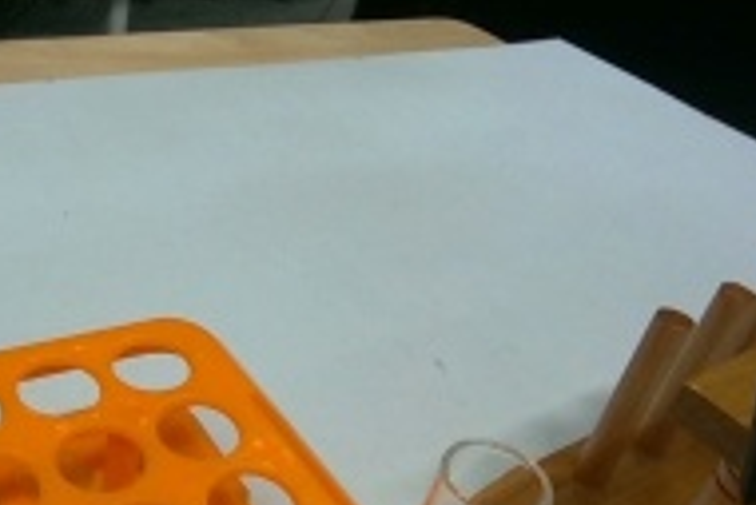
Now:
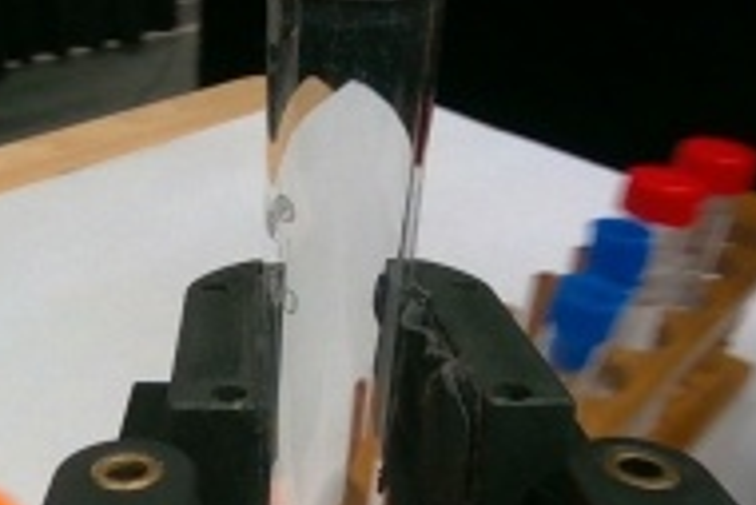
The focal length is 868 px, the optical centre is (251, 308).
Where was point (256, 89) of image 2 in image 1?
[450, 31]
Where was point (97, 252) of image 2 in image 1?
[286, 145]
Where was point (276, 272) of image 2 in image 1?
moved
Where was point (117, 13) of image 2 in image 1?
out of view
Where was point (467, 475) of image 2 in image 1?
on the gripper
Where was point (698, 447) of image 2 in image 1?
out of view
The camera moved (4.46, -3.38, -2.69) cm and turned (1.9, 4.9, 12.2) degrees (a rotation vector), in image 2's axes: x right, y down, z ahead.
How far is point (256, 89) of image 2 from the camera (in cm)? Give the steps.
Same point in image 1: (450, 31)
Lens distortion: small
Corrected for the turn = (450, 31) rotated by (-1.9, -4.9, -12.2) degrees = (314, 38)
Parallax in x = 314 - 256 = 58 px
Pixels from centre = 314 - 251 = 63 px
Depth = (focal length · move right - pixels from centre · move ahead) / parallax = (868 · 4.46 - 63 · (-2.69)) / 58 = (3871.28 - (-169.47)) / 58 = 4040.75 / 58 = 69.7 cm
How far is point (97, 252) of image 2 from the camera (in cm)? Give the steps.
Same point in image 1: (286, 145)
Lens distortion: small
Corrected for the turn = (286, 145) rotated by (-1.9, -4.9, -12.2) degrees = (180, 178)
Parallax in x = 180 - 97 = 83 px
Pixels from centre = 180 - 251 = -71 px
Depth = (focal length · move right - pixels from centre · move ahead) / parallax = (868 · 4.46 - (-71) · (-2.69)) / 83 = (3871.28 - 190.99) / 83 = 3680.29 / 83 = 44.3 cm
